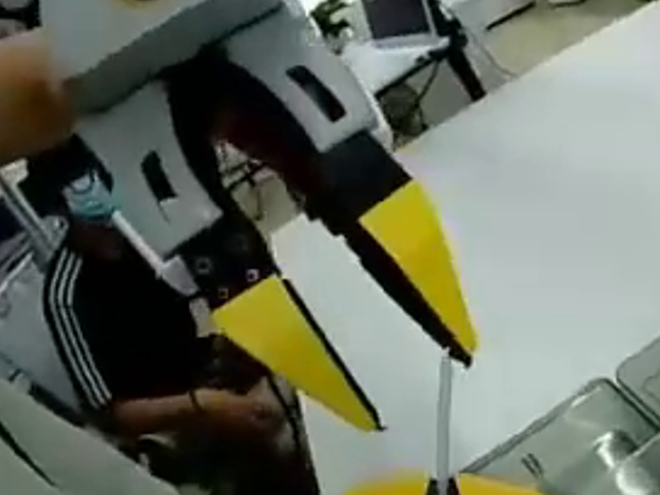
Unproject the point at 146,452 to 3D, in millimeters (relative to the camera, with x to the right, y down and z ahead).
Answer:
(-428, 452, 1042)

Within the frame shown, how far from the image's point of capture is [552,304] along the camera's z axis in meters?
0.359

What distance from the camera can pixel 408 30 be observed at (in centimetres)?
89.6

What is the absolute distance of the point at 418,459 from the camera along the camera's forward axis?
318mm

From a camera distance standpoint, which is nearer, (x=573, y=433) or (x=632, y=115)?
(x=573, y=433)

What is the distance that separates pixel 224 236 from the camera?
0.138 m

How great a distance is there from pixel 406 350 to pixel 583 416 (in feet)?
0.642

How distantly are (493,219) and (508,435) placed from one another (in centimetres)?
26.0

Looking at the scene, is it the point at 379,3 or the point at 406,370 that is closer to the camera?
the point at 406,370

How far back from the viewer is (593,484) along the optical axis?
0.229 meters

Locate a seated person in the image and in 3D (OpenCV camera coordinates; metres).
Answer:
(129, 350), at (-0.463, 0.229, 1.094)

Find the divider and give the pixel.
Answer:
(440, 459)

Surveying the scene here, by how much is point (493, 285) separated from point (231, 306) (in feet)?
1.089

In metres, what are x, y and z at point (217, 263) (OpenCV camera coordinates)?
(-0.030, 0.004, 0.135)

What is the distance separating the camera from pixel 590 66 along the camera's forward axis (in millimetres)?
682

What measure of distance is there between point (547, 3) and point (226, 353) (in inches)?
180.25

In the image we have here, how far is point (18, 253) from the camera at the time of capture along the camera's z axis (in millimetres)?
1893

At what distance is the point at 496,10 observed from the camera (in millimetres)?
4225

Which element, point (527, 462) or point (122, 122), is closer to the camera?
point (122, 122)
